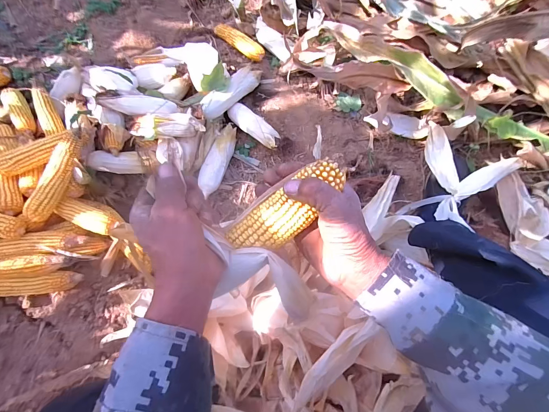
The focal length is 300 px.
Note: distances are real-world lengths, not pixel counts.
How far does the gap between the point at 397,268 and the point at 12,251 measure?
2.823ft

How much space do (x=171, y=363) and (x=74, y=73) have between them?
0.977 meters

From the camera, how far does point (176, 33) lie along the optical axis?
953 mm

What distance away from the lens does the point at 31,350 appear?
27.77 inches

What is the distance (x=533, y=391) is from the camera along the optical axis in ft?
0.793

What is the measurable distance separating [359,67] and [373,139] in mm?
221

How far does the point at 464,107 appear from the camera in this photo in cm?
76.5

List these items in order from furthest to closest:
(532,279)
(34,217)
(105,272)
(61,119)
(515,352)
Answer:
(61,119) → (105,272) → (34,217) → (532,279) → (515,352)

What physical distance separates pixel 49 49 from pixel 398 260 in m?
1.305

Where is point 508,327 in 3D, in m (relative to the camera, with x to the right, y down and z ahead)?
(0.208, 0.108, 0.264)

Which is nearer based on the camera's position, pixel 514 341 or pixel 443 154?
pixel 514 341

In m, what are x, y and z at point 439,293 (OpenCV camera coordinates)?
(0.153, 0.082, 0.276)

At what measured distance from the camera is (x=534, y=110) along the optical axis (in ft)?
2.773

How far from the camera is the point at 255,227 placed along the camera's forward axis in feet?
1.072

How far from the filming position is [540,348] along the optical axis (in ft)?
0.825

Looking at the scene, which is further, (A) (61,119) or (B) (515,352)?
(A) (61,119)

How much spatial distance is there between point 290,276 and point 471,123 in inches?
27.42

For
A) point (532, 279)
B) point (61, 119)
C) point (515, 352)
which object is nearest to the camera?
point (515, 352)

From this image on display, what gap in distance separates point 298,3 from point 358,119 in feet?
1.233

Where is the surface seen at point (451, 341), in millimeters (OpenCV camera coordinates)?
(158, 121, 264)

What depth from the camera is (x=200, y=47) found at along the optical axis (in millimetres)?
817

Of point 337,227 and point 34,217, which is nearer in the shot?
point 337,227

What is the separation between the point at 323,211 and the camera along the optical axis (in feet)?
0.949
